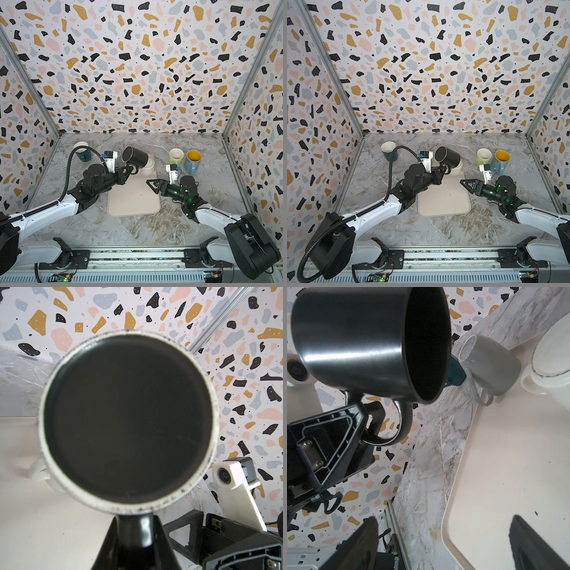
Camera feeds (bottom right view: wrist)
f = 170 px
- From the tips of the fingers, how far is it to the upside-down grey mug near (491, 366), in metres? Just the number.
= 0.270
